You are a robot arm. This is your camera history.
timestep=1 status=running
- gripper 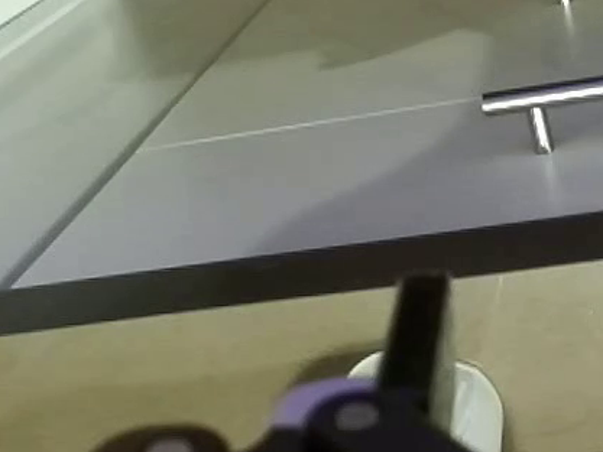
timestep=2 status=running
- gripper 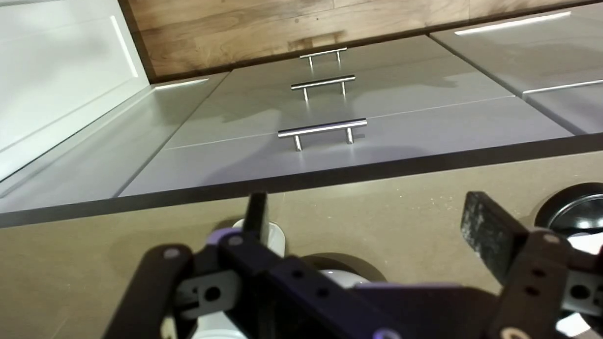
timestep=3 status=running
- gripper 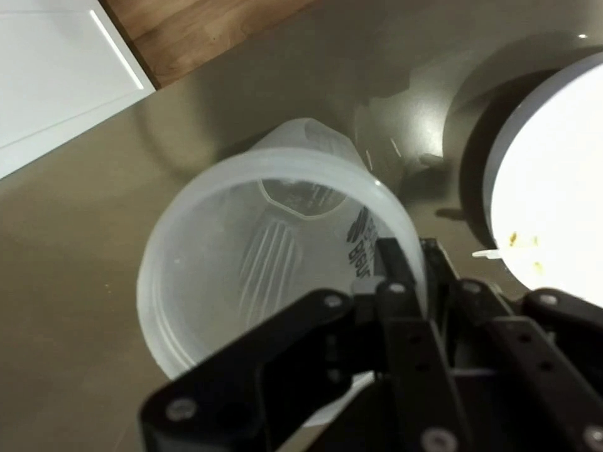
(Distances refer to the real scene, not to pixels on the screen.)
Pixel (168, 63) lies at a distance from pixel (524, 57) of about 107.8 cm.
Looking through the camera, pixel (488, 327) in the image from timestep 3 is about 10.0 cm away.
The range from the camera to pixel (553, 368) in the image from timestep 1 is 43.5 cm.
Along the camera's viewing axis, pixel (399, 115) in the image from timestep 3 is 31.6 cm out.
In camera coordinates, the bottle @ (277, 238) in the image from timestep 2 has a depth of 43.5 cm.
